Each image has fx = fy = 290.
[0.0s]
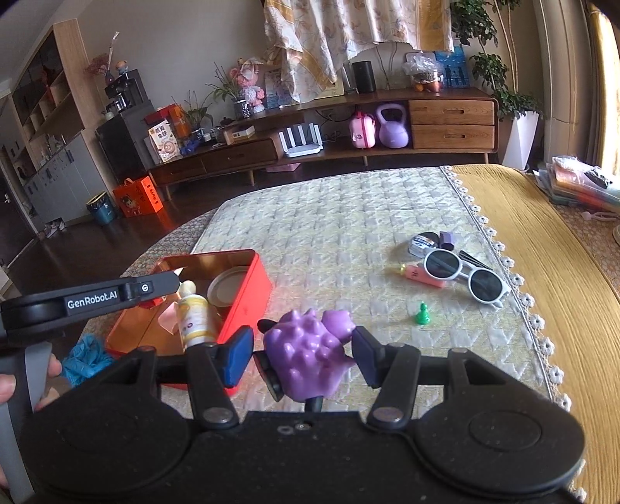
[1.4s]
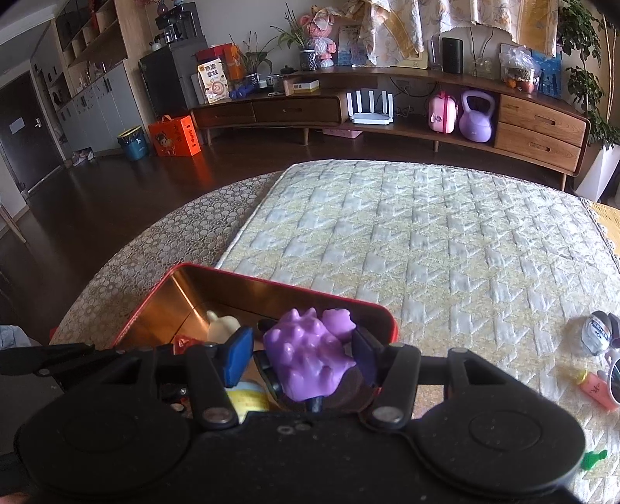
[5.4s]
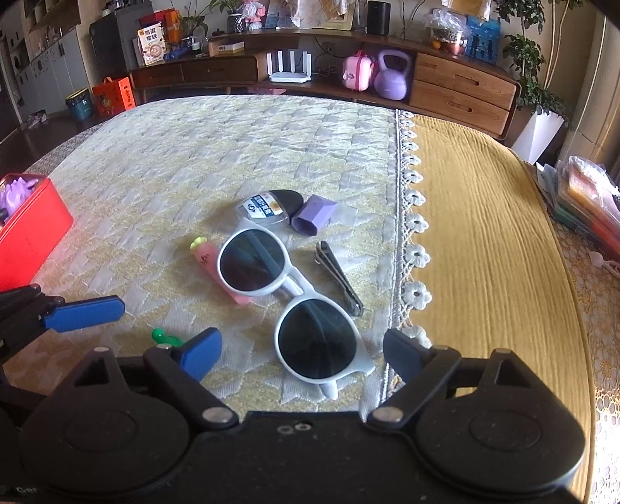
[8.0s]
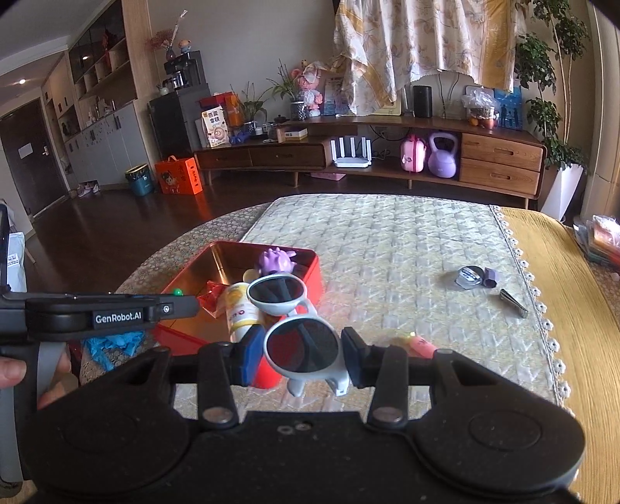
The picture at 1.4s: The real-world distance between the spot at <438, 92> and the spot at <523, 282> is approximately 4.8 feet.
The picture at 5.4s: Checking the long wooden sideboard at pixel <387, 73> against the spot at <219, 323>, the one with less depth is the spot at <219, 323>.
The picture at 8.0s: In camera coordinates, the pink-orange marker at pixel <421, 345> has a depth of 1.0 feet.
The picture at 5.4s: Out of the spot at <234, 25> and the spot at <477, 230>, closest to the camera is the spot at <477, 230>.
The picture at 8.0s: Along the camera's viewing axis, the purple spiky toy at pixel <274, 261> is 1.2 feet out.
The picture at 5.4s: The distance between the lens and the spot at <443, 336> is 0.5 feet.
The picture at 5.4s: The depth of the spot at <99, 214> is 0.8 feet.
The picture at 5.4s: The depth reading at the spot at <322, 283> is 0.6 feet.
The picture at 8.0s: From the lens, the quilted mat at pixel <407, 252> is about 1.5 feet away.
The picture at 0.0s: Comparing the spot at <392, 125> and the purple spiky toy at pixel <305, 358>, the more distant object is the spot at <392, 125>.
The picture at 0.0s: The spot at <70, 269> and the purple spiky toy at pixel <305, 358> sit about 9.0 feet from each other.
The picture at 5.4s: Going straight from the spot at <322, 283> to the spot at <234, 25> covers 5.9 feet.
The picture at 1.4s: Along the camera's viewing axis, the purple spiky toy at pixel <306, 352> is 0.4 feet out.
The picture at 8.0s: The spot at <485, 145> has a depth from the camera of 4.1 feet.
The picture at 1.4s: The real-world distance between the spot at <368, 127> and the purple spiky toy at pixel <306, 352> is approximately 5.2 feet.
